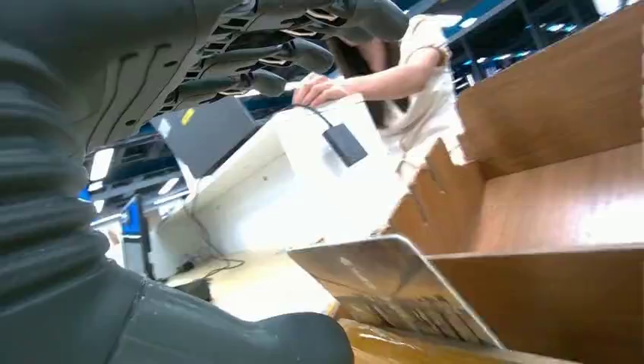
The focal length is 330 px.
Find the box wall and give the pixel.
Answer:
(562, 102)

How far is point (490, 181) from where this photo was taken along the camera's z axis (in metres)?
0.234

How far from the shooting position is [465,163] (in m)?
0.228

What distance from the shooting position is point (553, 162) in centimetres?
20.9

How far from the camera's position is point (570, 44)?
0.571 feet

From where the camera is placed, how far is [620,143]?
7.28 inches

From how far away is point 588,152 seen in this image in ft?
0.640

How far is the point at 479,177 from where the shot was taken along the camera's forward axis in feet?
0.763

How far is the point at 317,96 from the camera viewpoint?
529 mm

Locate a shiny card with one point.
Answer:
(387, 291)
